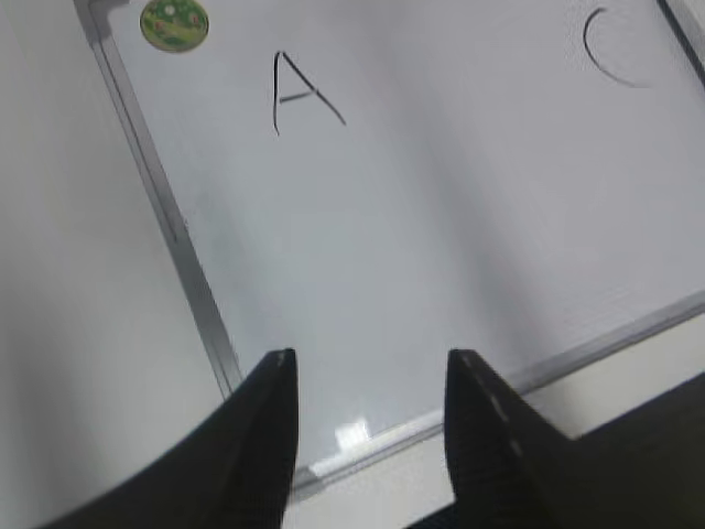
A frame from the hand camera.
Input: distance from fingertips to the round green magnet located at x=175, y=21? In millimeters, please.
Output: ~439 mm
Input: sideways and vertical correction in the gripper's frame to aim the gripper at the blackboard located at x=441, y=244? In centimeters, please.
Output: 7.2 cm right / 9.4 cm down
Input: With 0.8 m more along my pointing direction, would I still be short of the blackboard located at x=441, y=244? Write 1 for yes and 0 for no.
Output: 0
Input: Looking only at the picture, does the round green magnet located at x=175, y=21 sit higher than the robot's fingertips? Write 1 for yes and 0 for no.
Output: 1
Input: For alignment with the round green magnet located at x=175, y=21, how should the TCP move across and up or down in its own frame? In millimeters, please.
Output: 156 mm left / 85 mm up
